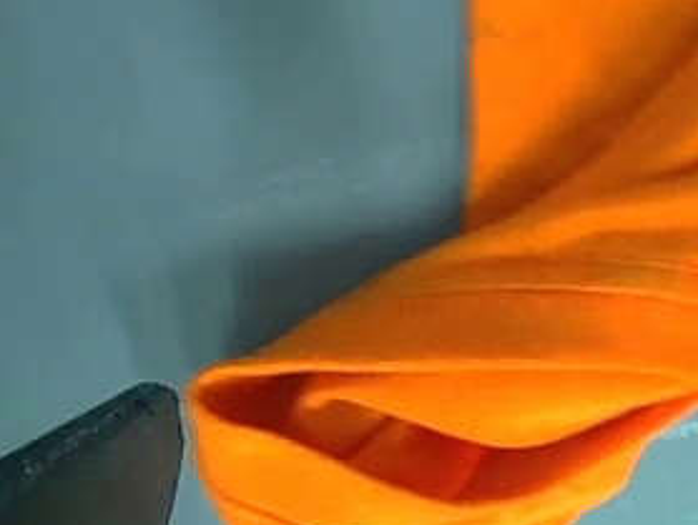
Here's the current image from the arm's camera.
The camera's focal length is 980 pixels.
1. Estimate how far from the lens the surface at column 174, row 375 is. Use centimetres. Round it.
The camera is 22cm from the surface at column 174, row 375.
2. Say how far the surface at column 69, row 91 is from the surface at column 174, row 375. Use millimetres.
About 67mm, straight-line.
